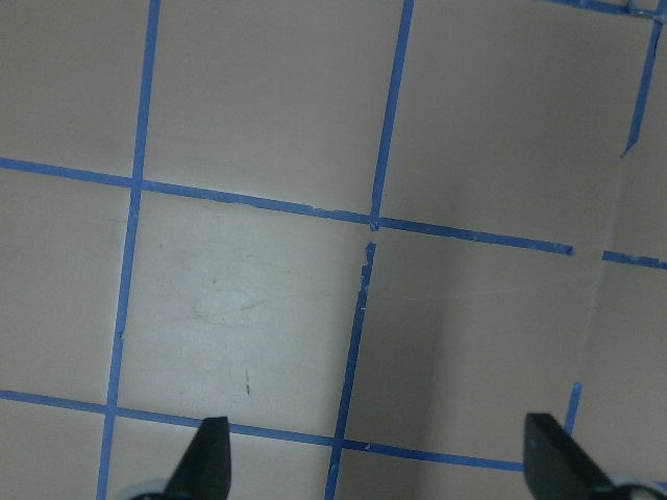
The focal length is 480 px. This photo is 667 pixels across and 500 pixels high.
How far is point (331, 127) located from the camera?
0.474m

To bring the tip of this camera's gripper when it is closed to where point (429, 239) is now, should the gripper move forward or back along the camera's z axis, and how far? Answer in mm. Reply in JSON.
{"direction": "forward", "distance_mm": 328}

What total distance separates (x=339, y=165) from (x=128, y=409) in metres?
0.336

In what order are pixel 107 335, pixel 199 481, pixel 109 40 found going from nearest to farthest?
pixel 199 481, pixel 109 40, pixel 107 335

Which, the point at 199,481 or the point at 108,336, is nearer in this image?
the point at 199,481

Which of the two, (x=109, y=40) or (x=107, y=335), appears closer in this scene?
(x=109, y=40)

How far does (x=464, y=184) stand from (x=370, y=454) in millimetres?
299

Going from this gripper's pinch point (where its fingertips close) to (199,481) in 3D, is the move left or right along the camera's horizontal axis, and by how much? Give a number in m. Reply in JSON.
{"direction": "left", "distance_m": 0.045}

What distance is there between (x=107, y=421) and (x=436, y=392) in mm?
346

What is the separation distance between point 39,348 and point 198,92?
0.309 meters

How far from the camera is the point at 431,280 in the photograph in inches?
19.41

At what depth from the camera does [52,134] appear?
0.472 m

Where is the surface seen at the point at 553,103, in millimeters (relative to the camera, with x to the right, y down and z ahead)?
(214, -146, 474)

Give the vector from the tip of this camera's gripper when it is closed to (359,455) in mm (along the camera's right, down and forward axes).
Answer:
(12, 159, 354)

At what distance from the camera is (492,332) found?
50.0 cm

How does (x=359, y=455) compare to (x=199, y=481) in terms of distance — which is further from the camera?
(x=359, y=455)

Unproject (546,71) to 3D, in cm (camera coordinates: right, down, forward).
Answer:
(20.5, -17.6, 47.1)

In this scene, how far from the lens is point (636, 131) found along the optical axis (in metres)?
0.478

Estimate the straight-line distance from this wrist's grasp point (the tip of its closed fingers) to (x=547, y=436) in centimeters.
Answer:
5.5

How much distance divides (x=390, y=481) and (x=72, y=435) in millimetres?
340

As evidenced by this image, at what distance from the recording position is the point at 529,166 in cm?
48.1

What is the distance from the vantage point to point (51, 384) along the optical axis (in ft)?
1.645

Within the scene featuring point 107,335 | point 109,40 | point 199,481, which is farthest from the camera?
point 107,335

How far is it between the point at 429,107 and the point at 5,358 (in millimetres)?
502

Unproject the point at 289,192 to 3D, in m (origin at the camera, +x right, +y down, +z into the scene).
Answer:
(-0.047, -0.060, 0.481)

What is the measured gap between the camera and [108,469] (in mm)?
513

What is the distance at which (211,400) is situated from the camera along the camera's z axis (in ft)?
1.657
